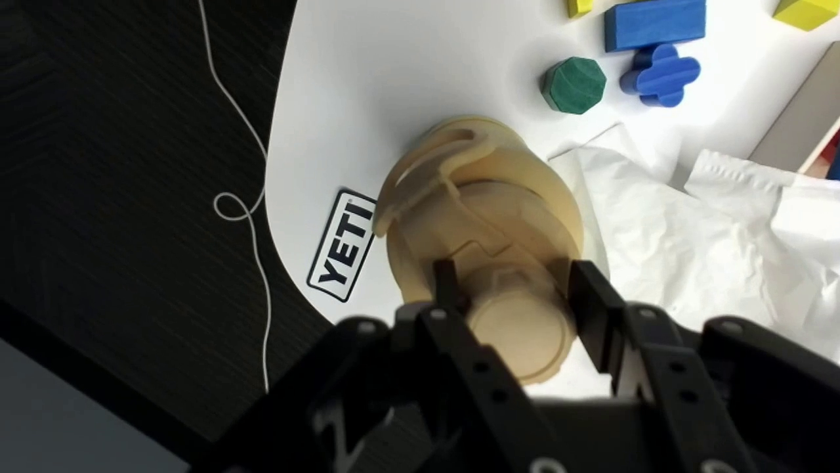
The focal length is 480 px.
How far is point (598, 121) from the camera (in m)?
0.388
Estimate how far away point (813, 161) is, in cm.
32.4
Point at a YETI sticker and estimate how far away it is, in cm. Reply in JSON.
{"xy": [342, 244], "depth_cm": 44.1}
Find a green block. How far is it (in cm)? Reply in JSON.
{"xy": [575, 85], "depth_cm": 34.4}
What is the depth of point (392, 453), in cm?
158.1
